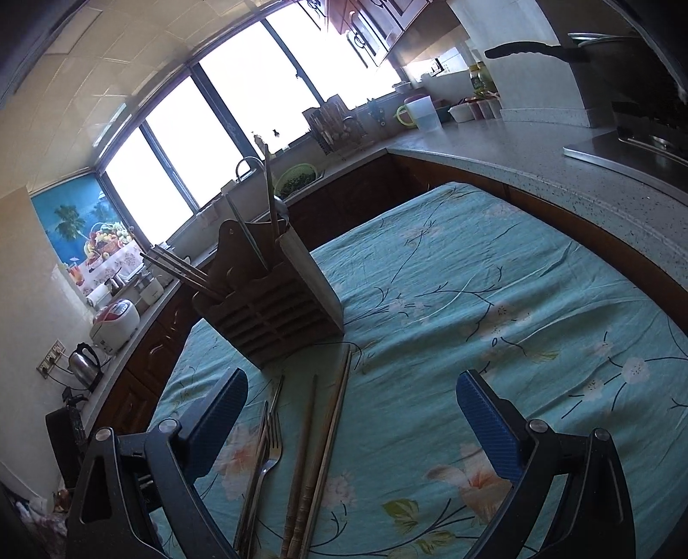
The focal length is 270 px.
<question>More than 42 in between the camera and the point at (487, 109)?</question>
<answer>no</answer>
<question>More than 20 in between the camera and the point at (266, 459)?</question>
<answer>no</answer>
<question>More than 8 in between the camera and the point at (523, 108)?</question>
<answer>yes</answer>
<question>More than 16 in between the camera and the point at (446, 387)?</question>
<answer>no</answer>
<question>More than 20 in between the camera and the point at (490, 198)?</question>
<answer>no</answer>
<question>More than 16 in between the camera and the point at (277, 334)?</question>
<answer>no</answer>
